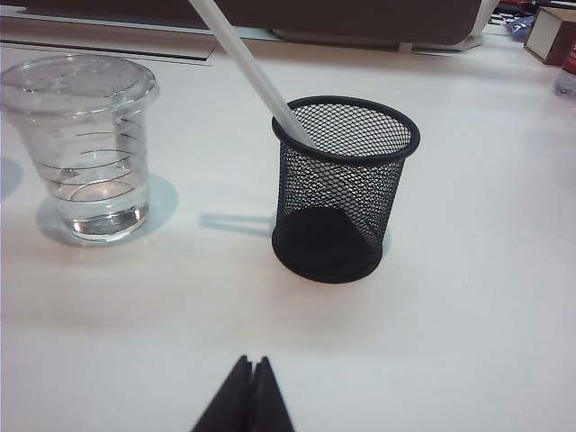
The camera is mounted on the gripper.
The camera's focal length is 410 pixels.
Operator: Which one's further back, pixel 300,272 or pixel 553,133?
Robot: pixel 553,133
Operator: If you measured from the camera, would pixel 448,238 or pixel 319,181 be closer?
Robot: pixel 319,181
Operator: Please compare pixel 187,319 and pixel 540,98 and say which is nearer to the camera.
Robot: pixel 187,319
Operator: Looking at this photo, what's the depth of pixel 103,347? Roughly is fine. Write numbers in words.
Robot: nine inches
